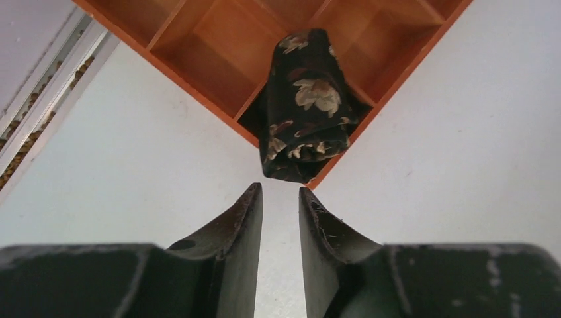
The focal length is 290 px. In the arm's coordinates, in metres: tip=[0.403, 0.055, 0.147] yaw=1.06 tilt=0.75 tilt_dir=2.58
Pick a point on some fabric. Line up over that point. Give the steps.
Fabric: pixel (310, 116)
Where the gripper would land: (274, 170)
Gap right in the image ≈ 0.023 m
Gap up in the image ≈ 0.040 m
Image right, in the arm's axes = (cos(yaw), sin(yaw)) = (cos(1.06), sin(1.06)) = (0.489, 0.872)
Image up, in the arm's axes = (-sin(yaw), cos(yaw)) = (-0.872, 0.489)
Move = gap right × image right + gap up × image up = 0.023 × (0.489, 0.872) + 0.040 × (-0.872, 0.489) = (-0.024, 0.040) m
Target = tip + move = (0.403, 0.055) + (-0.024, 0.040) = (0.379, 0.095) m
Length of the move = √((-0.024)² + 0.040²) = 0.047 m
Already lined up (within 0.02 m)? 0.047 ≥ 0.02, so no
